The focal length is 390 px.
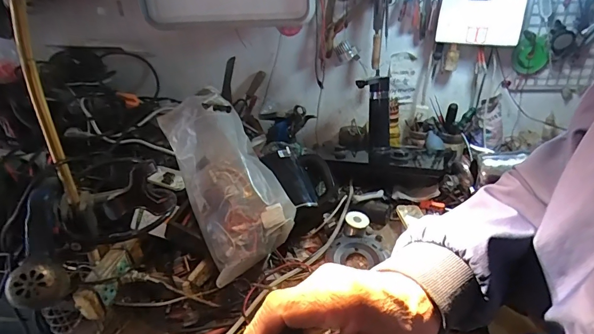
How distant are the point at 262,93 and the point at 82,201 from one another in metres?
0.705

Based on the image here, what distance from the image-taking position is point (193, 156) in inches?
26.57

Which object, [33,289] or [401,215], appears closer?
[33,289]

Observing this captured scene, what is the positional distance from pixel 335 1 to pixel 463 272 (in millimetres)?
915

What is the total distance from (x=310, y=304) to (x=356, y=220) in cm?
60.0

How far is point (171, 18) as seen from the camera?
1120 millimetres

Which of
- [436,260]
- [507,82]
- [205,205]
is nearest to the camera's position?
[436,260]

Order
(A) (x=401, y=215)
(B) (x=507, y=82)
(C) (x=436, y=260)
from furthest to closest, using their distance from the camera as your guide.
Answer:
(B) (x=507, y=82) → (A) (x=401, y=215) → (C) (x=436, y=260)

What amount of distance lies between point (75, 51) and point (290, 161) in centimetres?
73.1

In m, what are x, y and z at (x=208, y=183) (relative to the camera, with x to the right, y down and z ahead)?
(-0.153, 0.028, 0.671)

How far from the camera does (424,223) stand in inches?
12.76

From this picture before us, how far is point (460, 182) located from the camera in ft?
2.884

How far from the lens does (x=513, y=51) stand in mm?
1046

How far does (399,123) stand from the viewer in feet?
3.815

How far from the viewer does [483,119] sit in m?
1.078

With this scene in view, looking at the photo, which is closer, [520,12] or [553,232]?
[553,232]

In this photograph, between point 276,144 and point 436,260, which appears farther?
point 276,144

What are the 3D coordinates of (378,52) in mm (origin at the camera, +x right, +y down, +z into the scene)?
(226, -317, 1067)

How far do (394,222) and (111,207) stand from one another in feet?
1.989

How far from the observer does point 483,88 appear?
42.94 inches

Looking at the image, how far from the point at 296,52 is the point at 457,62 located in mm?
456

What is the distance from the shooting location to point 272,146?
111.3 cm

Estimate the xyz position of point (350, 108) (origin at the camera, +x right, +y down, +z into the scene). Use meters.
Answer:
(0.170, -0.185, 1.225)
